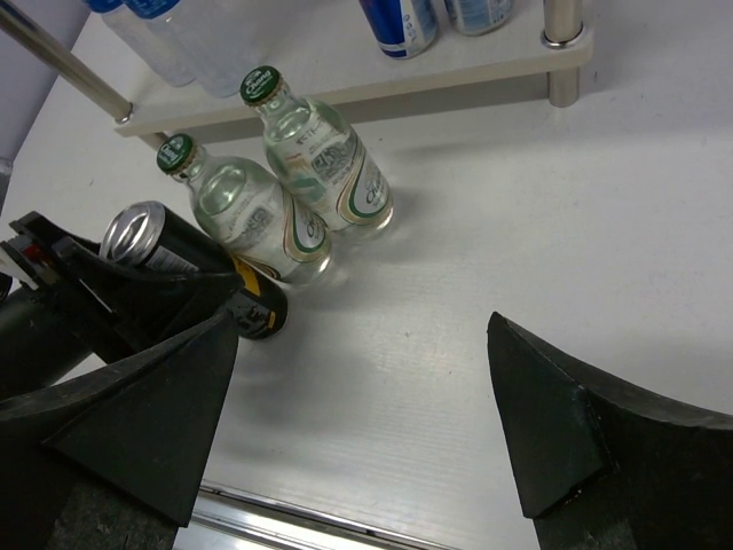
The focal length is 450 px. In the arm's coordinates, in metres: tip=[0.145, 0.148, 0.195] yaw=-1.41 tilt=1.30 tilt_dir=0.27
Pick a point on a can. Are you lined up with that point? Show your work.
Can: pixel (403, 23)
Going straight down, the gripper lands at: (473, 401)
Error right in the picture ≈ -0.013 m
Error up in the picture ≈ 0.269 m
Picture right, in the arm's axes = (cos(yaw), sin(yaw)) = (cos(-1.41), sin(-1.41)) = (0.160, -0.987)
Picture up, in the arm's axes = (-sin(yaw), cos(yaw)) = (0.987, 0.160)
Move = error right · picture right + error up · picture up = -0.013 · (0.160, -0.987) + 0.269 · (0.987, 0.160) = (0.263, 0.056) m
Target = tip + move = (0.145, 0.148) + (0.263, 0.056) = (0.408, 0.204) m
Distance to move = √(0.263² + 0.056²) = 0.269 m
Lined up (within 0.02 m)? 0.269 ≥ 0.02, so no
